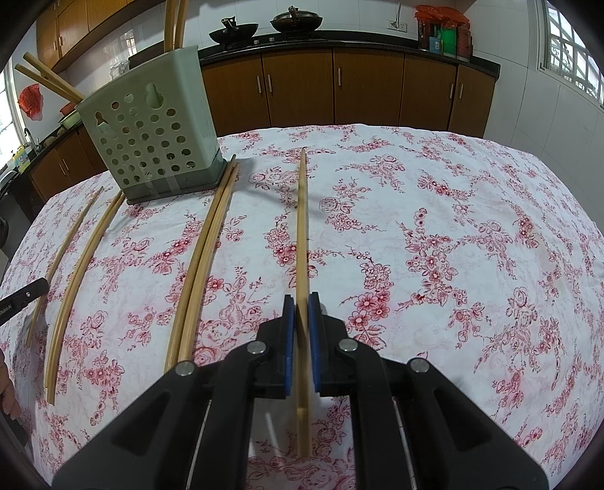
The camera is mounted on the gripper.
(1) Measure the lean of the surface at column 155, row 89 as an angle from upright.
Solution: 6°
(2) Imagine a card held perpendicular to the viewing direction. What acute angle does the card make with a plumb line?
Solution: 50°
